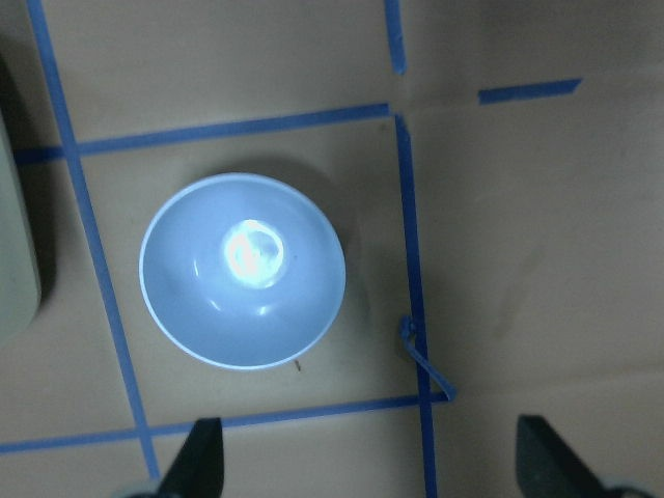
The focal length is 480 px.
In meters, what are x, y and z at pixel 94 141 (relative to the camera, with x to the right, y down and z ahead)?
(-0.175, -0.077, 0.348)

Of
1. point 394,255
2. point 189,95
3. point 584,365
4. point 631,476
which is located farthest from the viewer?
point 631,476

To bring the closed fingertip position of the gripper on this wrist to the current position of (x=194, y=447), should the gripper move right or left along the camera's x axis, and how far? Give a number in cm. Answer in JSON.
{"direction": "left", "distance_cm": 4.9}

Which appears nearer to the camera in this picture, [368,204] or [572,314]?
[368,204]

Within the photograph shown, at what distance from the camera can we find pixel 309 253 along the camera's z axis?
36.3cm

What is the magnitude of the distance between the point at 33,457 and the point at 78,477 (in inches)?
1.65

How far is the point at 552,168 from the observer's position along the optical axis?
1.173 ft

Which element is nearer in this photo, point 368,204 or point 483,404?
point 368,204

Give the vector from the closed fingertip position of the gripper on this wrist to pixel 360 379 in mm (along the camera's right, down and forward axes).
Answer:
(8, 52, 243)

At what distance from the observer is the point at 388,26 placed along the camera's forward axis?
0.330 metres

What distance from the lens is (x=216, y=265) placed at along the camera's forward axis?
370 millimetres

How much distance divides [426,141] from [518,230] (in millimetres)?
100

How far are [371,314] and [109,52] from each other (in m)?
0.272

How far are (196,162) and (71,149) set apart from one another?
0.297 ft

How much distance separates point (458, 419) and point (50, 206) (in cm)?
37.1

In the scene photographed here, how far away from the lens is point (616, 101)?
0.346 meters

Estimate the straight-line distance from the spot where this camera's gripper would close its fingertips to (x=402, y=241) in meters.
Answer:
0.224

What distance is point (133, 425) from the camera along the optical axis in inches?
16.19

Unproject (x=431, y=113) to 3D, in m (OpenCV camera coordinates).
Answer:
(0.068, -0.097, 0.346)

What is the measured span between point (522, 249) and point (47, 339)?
0.387m

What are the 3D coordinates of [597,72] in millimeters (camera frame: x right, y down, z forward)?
(185, -125, 340)

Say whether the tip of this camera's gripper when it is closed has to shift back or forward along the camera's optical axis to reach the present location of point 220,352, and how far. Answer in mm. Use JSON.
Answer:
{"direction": "forward", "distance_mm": 189}

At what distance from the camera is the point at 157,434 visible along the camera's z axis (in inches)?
16.30

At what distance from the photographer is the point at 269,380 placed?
40.4 cm

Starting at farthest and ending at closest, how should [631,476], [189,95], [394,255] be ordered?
1. [631,476]
2. [394,255]
3. [189,95]

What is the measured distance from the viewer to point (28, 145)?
34.7cm

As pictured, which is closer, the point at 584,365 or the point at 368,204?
the point at 368,204
